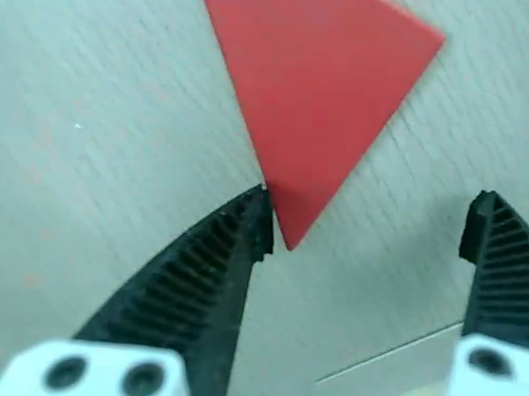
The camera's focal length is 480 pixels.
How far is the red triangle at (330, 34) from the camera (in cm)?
11.2
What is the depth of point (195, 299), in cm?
9.1
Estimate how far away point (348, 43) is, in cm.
11.2
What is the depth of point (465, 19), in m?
0.115
